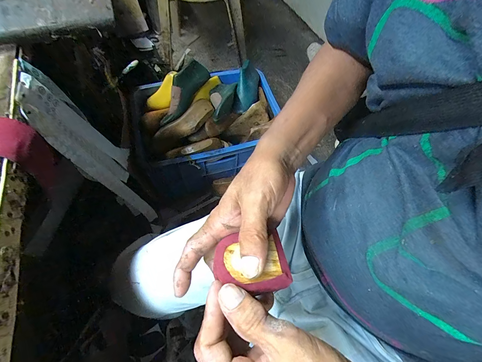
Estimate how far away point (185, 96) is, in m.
0.806
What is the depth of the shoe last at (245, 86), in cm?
88.8
